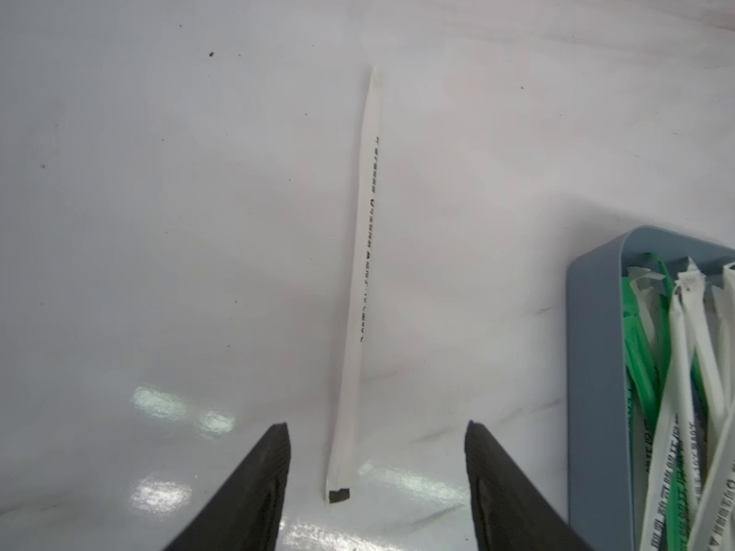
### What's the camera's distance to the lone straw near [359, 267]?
The lone straw near [359, 267] sits about 0.167 m away.

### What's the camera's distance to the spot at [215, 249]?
The spot at [215, 249] sits about 0.156 m away.

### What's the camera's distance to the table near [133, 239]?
The table near [133, 239] sits about 0.150 m away.

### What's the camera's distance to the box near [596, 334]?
The box near [596, 334] sits about 0.169 m away.

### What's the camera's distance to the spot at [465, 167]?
The spot at [465, 167] sits about 0.198 m away.

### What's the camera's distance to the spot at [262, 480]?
The spot at [262, 480] sits about 0.076 m away.

